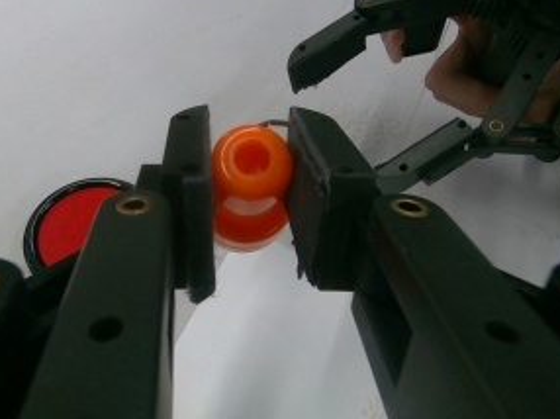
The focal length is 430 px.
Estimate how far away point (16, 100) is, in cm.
27.6
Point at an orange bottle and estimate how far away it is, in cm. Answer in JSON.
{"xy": [251, 185], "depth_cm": 10.4}
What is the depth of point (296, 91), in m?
0.20
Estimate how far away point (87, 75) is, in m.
0.30
